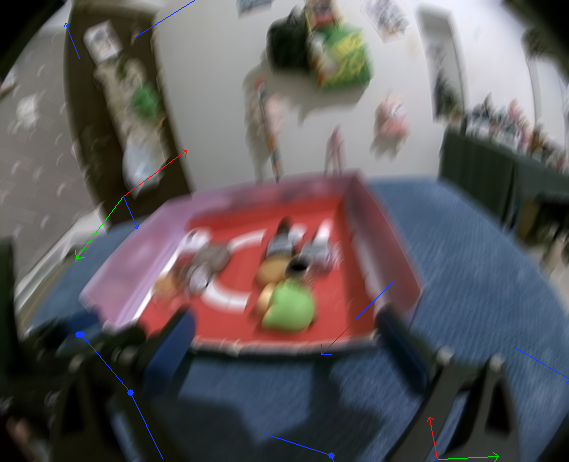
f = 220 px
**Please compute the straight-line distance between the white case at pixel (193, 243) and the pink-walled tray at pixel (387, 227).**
0.243 m

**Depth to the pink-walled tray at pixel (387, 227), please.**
0.172 m

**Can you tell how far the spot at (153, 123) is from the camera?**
0.962 m

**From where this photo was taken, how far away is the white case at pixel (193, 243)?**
0.286 m

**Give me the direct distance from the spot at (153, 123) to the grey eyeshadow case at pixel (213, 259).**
1.239 m

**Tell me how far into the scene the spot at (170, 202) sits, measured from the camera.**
0.328 m

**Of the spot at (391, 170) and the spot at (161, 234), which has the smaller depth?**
the spot at (161, 234)

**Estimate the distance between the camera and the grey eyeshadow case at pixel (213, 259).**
0.257 m

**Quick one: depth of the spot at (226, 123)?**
1.200 m

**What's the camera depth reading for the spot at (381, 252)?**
0.196 m

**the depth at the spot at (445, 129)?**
1.002 m

